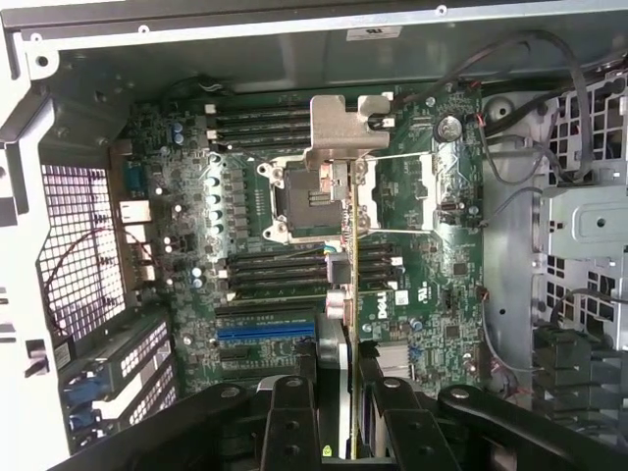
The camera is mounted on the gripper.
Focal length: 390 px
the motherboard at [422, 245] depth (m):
0.343
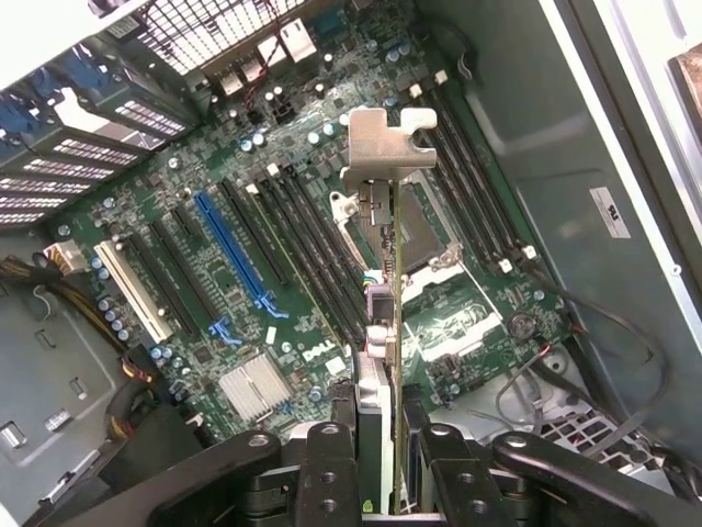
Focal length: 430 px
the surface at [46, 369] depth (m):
0.270
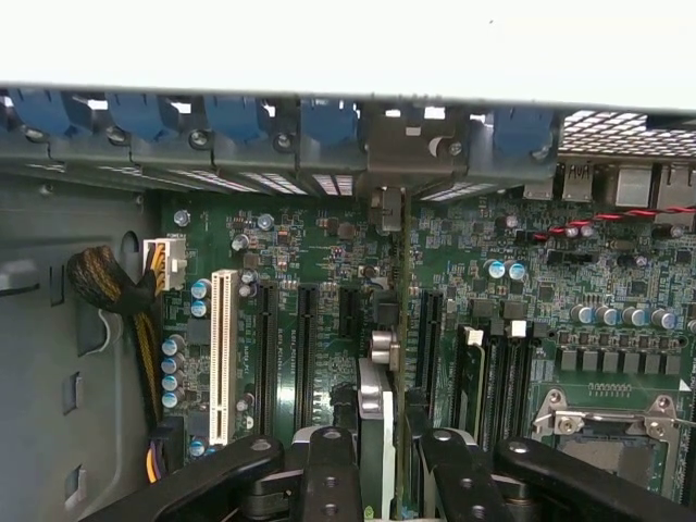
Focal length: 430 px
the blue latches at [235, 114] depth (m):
0.089
